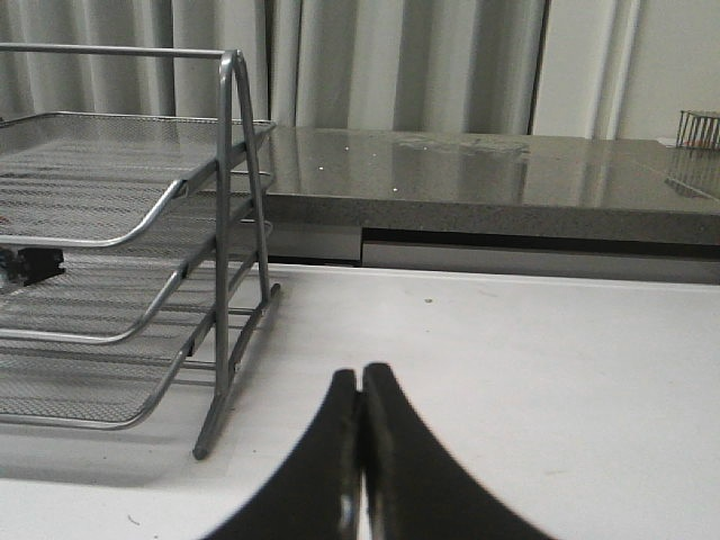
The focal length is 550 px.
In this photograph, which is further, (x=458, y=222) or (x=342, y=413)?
(x=458, y=222)

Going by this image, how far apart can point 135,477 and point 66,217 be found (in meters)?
0.176

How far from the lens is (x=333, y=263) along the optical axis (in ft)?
2.355

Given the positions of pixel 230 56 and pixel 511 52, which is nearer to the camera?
pixel 230 56

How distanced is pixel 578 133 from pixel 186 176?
103.7 cm

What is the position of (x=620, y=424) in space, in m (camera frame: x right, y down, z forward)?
(0.205, 0.130, 0.435)

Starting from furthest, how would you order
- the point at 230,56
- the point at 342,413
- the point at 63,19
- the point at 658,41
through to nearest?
the point at 63,19, the point at 658,41, the point at 230,56, the point at 342,413

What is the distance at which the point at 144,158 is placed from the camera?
22.56 inches

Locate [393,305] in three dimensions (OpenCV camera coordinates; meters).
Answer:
(0.041, 0.054, 0.615)

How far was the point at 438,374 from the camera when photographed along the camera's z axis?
19.34 inches

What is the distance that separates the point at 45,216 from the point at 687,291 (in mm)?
687

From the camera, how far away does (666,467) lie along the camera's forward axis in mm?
392

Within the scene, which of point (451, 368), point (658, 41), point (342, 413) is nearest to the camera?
point (342, 413)

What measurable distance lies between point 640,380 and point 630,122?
2.776 ft

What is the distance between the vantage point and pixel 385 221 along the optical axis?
2.244 ft

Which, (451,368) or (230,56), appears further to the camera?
(451,368)

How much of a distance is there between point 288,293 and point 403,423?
552mm

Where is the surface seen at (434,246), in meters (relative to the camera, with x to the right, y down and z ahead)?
(0.099, -0.013, 0.700)

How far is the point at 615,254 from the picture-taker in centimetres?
69.3

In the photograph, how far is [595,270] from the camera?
69.8 centimetres

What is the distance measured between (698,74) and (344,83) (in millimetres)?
727

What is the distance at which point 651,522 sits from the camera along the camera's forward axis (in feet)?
1.133

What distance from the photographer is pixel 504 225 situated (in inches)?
26.51
